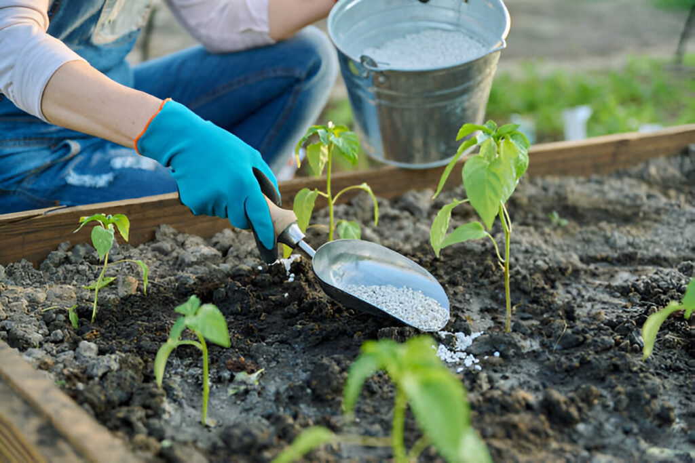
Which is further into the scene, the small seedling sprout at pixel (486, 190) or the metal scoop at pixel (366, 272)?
metal scoop

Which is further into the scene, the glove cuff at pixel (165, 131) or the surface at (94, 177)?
surface at (94, 177)

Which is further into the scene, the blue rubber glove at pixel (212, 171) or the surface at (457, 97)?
surface at (457, 97)

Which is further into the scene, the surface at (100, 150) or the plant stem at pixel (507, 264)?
surface at (100, 150)

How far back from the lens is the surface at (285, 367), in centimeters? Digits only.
111.8

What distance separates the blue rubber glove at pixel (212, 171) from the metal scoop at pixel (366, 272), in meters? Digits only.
0.222

